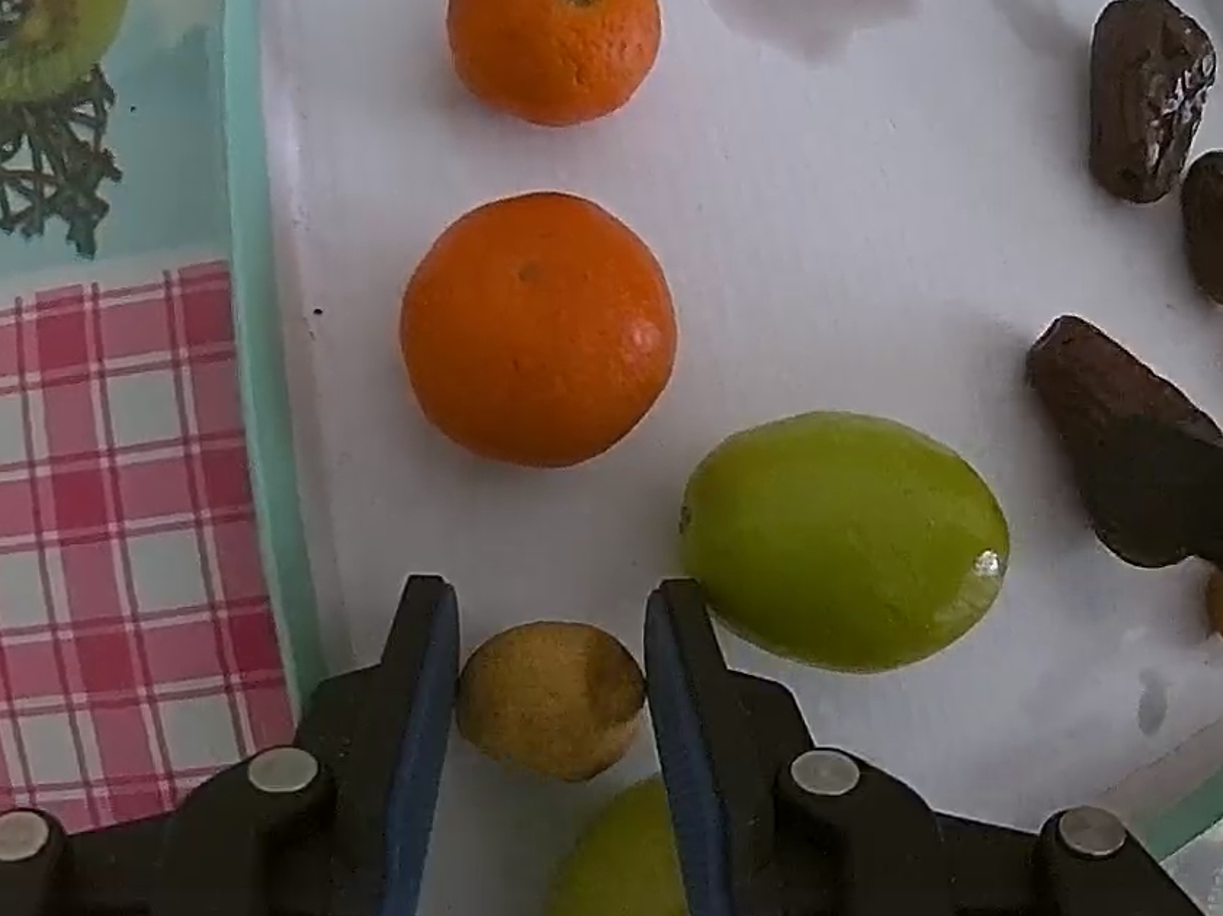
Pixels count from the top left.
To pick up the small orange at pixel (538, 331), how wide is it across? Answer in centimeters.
3.7 cm
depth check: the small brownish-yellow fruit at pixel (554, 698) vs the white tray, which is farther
The white tray
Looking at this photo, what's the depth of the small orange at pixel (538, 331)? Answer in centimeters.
11.4 cm
